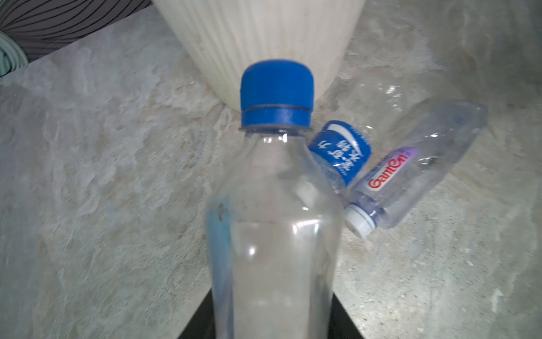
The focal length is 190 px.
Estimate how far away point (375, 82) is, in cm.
27.6
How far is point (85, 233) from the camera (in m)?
0.277
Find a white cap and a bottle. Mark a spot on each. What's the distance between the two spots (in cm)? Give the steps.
White cap: at (360, 223), depth ~ 19.3 cm
Bottle: at (415, 167), depth ~ 19.1 cm
Gap in the image plane ~ 7.6 cm
Depth gap = 19.3 - 19.1 = 0.2 cm
Distance = sqrt(gap in the image plane**2 + depth gap**2) = sqrt(7.6**2 + 0.2**2) = 7.6 cm
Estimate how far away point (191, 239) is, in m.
0.254
